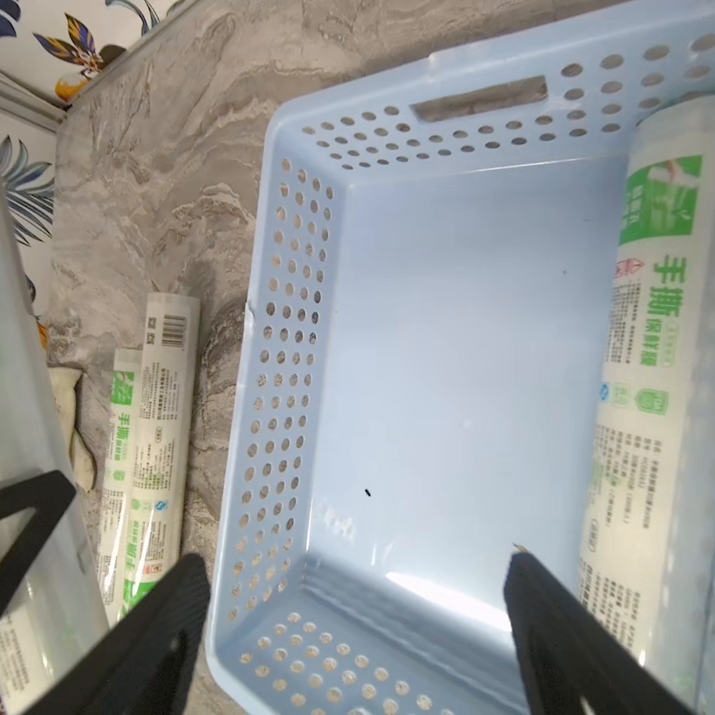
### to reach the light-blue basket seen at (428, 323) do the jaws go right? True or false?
True.

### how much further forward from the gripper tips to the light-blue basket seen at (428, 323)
Projected onto the approach axis, the distance from the fingertips to the light-blue basket seen at (428, 323) comes to 7.6 inches.

